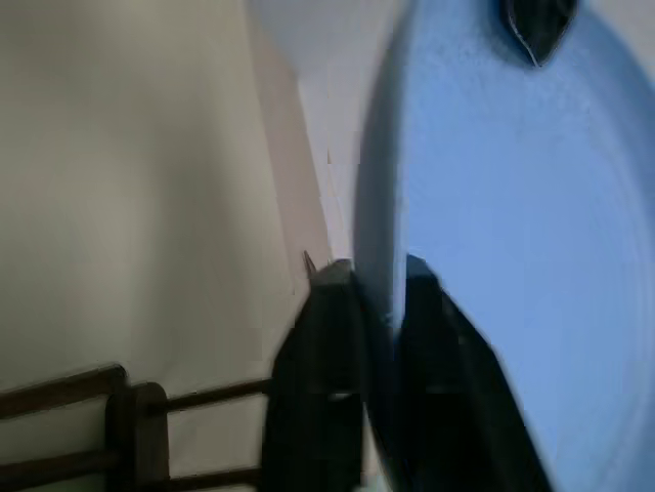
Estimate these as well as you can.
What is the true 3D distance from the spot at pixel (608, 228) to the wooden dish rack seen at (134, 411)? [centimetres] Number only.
23.2
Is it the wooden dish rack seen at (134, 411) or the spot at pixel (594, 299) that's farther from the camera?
wooden dish rack seen at (134, 411)
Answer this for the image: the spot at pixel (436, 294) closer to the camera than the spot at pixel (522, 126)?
Yes.
